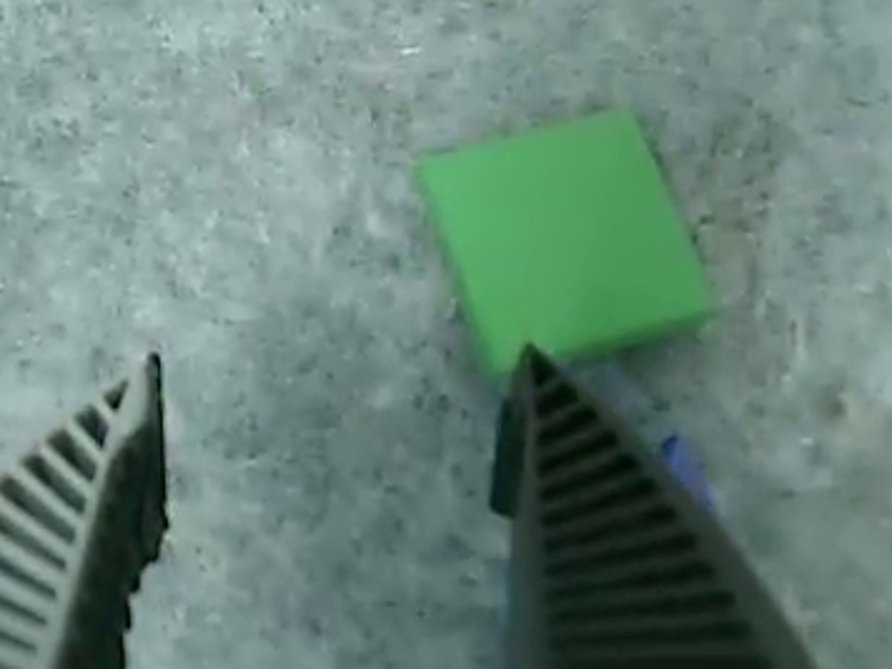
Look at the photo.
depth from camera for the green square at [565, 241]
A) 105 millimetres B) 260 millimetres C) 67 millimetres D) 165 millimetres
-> D)
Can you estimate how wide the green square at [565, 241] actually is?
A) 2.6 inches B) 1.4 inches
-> B)
